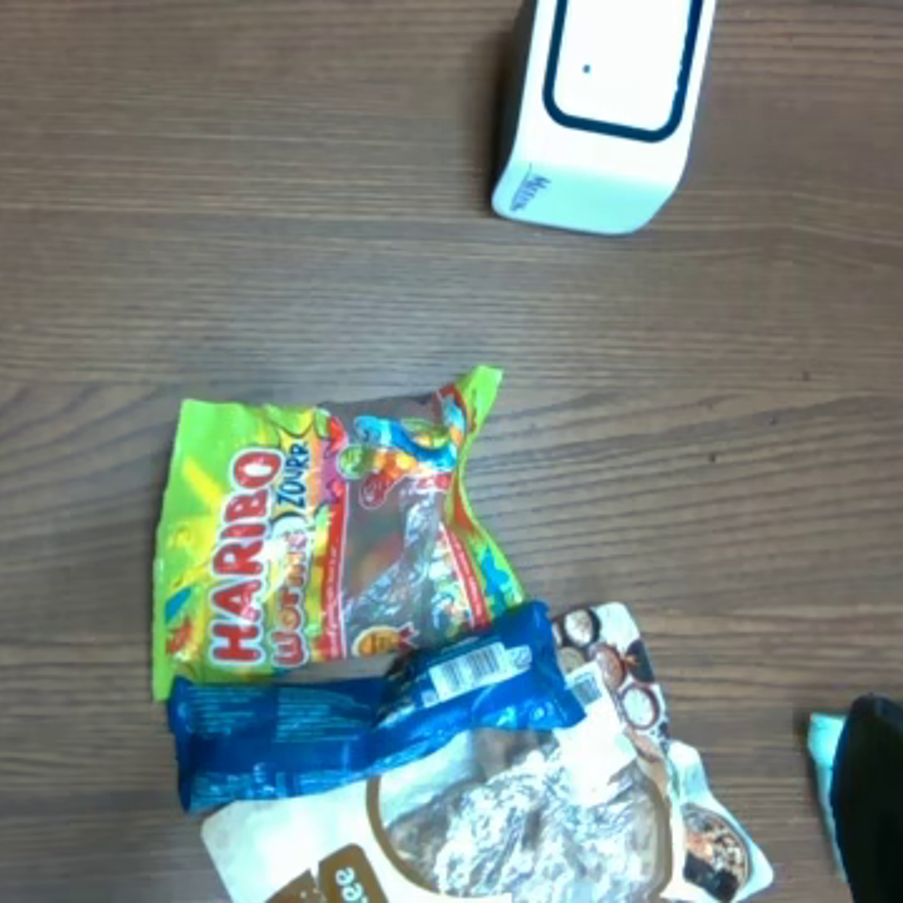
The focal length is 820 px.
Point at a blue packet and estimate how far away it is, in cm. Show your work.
Location: (277, 741)
Endpoints: (175, 751), (558, 668)
Size in the image = √((558 - 175)² + (751 - 668)²) = 392 px
Physical size ≈ 17.8 cm
Depth = focal length · physical size / size in the image = 820 · 17.8 / 392 = 37.2 cm
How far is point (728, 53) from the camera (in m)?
0.491
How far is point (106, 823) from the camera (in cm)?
37.3
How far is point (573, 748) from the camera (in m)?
0.382
